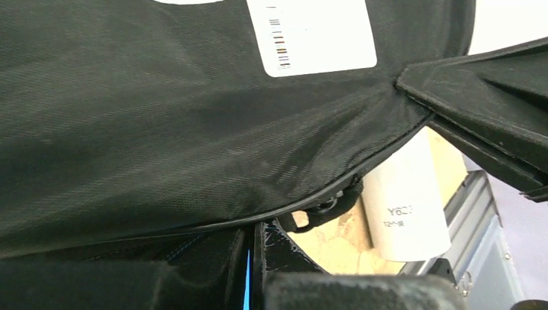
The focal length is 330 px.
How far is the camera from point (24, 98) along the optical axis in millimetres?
87

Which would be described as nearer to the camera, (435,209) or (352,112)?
(352,112)

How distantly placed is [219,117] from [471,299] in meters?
0.458

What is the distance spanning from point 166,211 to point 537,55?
0.172 metres

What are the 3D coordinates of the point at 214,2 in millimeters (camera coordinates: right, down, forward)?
(-21, -54, 115)

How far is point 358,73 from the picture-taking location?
0.143 m

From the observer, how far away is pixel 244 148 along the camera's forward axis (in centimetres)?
10.9

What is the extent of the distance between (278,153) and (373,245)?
0.732 ft

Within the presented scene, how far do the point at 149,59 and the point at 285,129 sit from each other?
5.1cm

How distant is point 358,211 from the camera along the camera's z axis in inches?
12.12

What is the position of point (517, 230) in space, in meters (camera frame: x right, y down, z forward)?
(0.376, 0.116, 0.502)

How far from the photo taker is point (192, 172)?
0.100 m

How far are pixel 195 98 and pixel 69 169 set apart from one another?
0.041 meters

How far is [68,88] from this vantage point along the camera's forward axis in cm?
9.1

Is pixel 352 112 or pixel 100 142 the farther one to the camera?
pixel 352 112

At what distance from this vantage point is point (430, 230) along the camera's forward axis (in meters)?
0.271

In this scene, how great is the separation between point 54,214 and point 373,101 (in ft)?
0.404

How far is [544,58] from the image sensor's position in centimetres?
14.6

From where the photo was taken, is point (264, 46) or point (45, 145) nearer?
point (45, 145)

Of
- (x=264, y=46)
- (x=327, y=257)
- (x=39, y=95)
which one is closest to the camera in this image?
(x=39, y=95)

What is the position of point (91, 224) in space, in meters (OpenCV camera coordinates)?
(-0.051, 0.019, 0.091)

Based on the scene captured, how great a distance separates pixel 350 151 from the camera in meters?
0.129

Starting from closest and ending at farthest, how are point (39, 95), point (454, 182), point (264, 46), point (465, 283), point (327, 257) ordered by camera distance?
point (39, 95)
point (264, 46)
point (327, 257)
point (465, 283)
point (454, 182)
